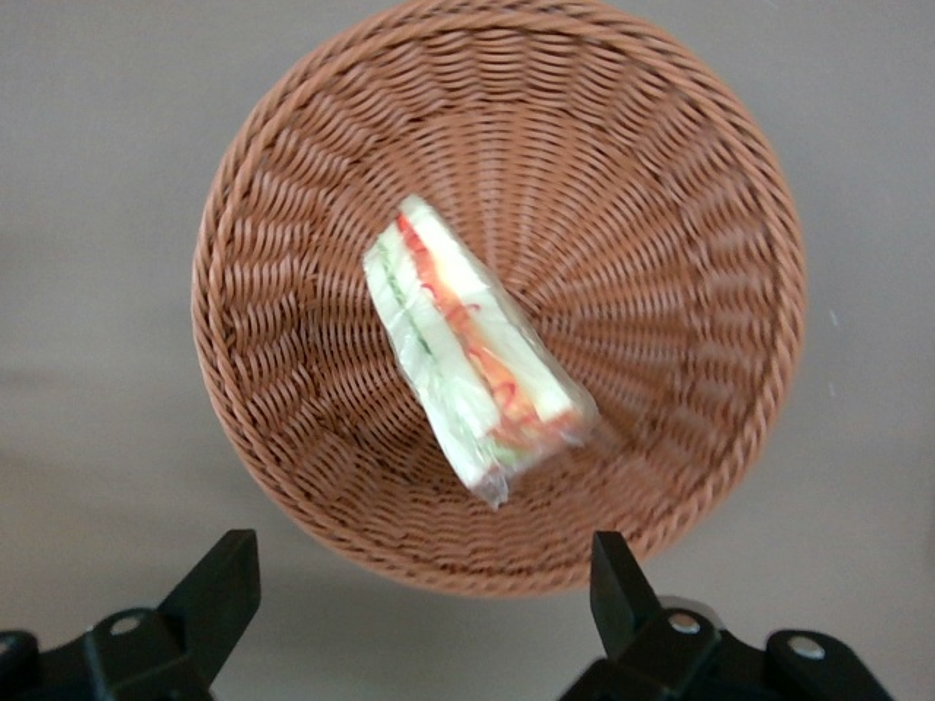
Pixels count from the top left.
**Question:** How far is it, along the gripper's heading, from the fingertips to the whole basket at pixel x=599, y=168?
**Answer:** roughly 15.4 centimetres

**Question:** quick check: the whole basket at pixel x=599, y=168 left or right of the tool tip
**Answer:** right

